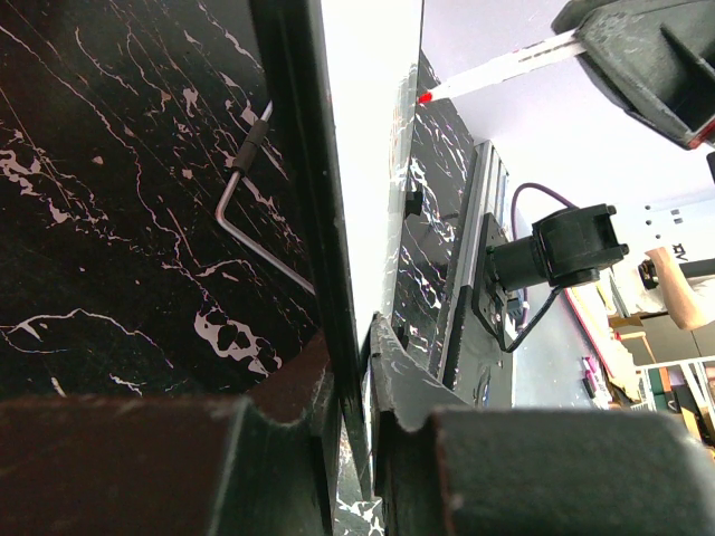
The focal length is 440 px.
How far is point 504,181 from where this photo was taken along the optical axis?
777 mm

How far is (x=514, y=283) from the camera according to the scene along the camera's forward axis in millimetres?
548

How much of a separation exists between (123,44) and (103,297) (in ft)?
0.507

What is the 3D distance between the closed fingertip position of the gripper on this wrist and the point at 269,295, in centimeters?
14.1

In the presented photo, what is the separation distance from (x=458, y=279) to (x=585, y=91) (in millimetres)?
425

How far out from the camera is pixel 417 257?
17.48 inches

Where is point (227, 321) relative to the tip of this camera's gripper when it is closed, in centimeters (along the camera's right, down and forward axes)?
(-7.3, 0.9, 9.9)

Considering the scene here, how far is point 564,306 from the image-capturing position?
2.797 ft

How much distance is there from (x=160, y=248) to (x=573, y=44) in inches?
8.63

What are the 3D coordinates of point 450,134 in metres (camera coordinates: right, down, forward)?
(0.136, -0.204, 0.643)

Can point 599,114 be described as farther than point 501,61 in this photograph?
Yes

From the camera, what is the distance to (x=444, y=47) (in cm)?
69.1

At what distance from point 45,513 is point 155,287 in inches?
8.28

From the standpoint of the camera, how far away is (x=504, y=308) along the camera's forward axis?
559 millimetres

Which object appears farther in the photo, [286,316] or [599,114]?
[599,114]

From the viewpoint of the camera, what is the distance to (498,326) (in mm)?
529

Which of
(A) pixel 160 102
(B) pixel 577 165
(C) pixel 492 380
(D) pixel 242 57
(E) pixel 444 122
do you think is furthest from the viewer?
(B) pixel 577 165

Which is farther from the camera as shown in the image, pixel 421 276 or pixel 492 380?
pixel 492 380

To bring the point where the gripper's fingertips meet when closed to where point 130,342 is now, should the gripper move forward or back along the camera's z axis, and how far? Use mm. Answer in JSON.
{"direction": "forward", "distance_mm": 54}

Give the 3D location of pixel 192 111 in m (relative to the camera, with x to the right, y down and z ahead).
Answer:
(-0.106, -0.103, 0.276)

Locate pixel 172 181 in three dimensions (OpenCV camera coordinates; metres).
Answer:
(-0.107, -0.052, 0.249)

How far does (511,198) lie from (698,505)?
2.688ft

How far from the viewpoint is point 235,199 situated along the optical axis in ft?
0.920

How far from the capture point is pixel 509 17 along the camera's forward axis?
0.641 meters

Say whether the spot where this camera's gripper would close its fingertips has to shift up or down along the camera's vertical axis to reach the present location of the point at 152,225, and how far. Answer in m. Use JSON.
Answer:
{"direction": "up", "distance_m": 0.044}

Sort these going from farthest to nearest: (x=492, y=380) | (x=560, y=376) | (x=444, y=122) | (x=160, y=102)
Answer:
(x=560, y=376), (x=444, y=122), (x=492, y=380), (x=160, y=102)

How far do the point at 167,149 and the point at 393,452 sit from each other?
0.801 ft
